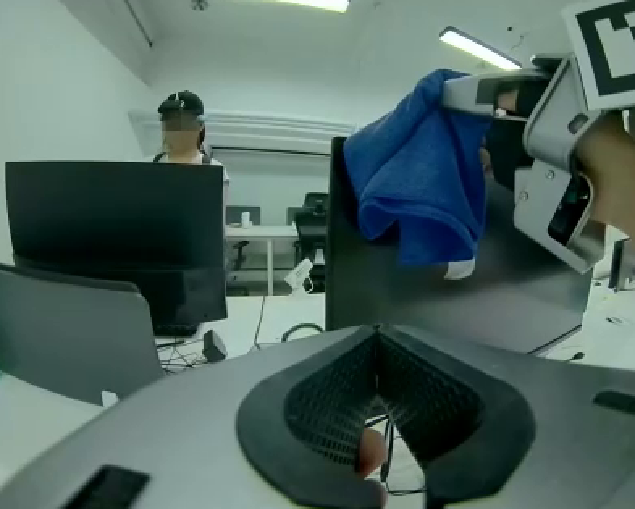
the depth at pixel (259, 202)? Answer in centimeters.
Around 337.7 cm
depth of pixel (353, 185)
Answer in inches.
Around 8.8 in
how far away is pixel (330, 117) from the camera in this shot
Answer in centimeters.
Around 284.5 cm
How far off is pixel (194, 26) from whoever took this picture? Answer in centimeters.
Around 219.0 cm
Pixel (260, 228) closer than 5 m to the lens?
Yep
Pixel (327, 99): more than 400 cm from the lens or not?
Nope
